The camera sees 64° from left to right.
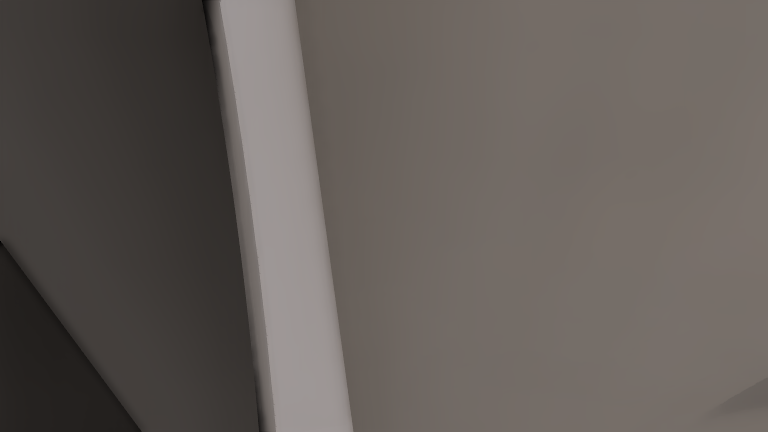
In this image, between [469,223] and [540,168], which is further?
[469,223]

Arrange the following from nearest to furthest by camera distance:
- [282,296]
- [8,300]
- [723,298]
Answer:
[282,296] → [8,300] → [723,298]

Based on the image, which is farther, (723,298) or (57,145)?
(723,298)

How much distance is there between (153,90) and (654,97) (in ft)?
0.767

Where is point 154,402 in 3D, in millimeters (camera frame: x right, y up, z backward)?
(-165, -134, -440)

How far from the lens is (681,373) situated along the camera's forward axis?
54.4cm

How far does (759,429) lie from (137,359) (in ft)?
2.183

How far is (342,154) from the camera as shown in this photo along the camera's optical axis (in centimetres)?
29.6

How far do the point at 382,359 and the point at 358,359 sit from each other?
0.018 m

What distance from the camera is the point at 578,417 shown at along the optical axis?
58.0 centimetres

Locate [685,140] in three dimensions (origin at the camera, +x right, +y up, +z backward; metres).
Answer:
(0.161, 0.040, -0.326)

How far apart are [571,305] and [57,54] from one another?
34.7 cm

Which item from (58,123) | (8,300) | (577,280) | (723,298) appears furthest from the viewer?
(723,298)

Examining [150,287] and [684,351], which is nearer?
[150,287]

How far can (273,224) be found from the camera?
0.087 ft

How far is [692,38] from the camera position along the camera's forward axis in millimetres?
278

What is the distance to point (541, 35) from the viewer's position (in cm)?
26.5

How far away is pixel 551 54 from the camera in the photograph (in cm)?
27.3

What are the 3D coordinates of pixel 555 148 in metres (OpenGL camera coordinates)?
(0.089, 0.035, -0.316)

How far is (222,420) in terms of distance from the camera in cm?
47.6

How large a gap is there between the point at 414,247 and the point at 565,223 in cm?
9.1

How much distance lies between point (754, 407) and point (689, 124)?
45.9 cm

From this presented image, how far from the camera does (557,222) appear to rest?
360 millimetres
